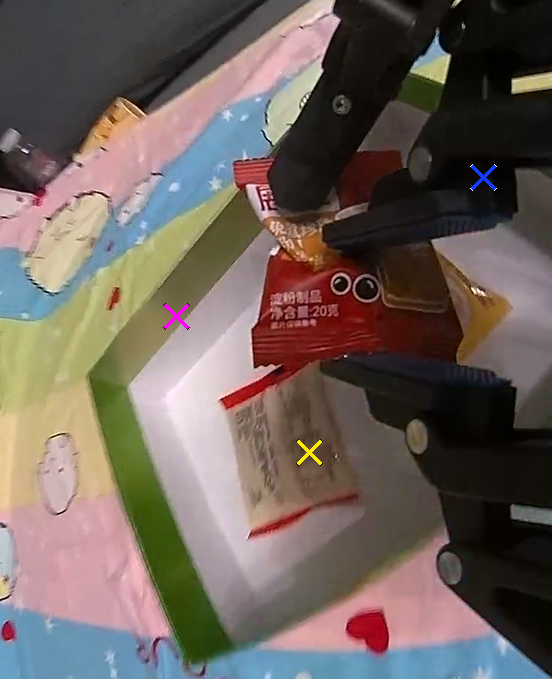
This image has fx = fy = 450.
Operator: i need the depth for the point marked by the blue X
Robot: 3 in
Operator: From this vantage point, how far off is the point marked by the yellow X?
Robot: 9 in
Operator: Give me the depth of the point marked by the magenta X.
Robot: 11 in
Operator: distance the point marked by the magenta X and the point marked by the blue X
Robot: 9 in
